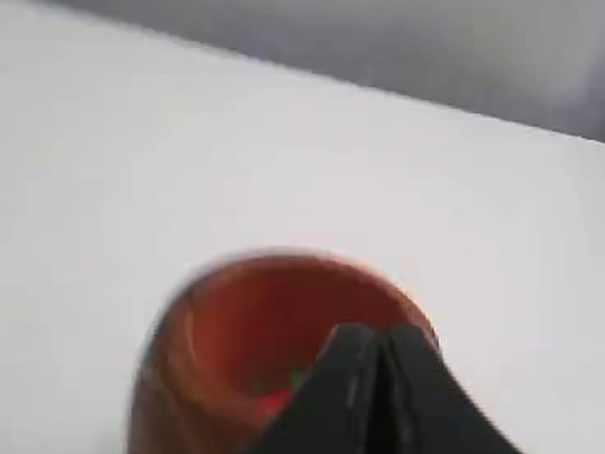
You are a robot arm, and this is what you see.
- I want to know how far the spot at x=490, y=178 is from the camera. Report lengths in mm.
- 621mm
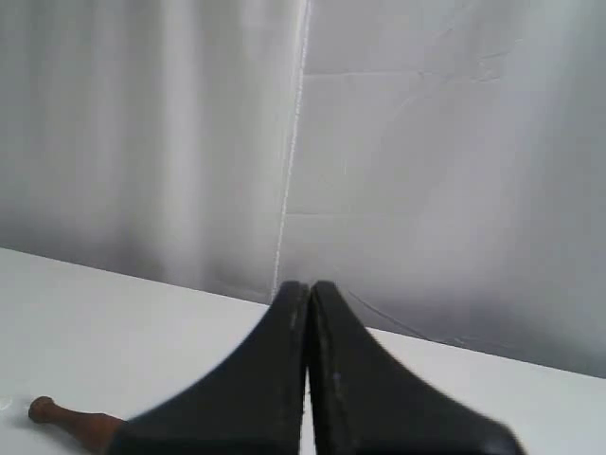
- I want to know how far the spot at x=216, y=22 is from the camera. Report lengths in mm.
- 799mm
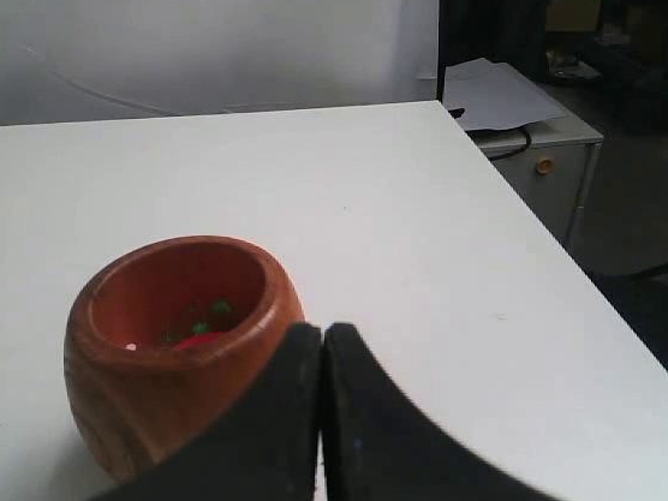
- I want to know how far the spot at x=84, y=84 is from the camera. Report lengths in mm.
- 730mm
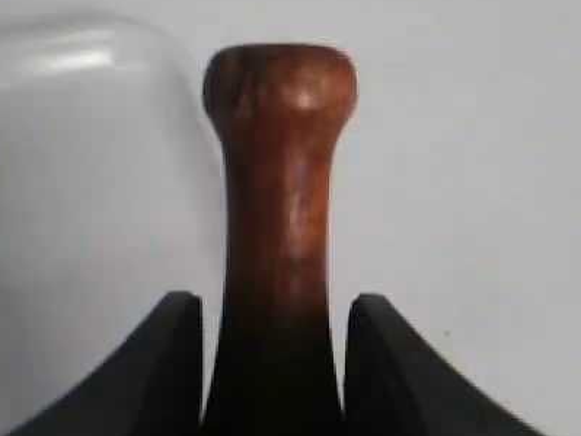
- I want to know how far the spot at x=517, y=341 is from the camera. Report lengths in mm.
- 277mm
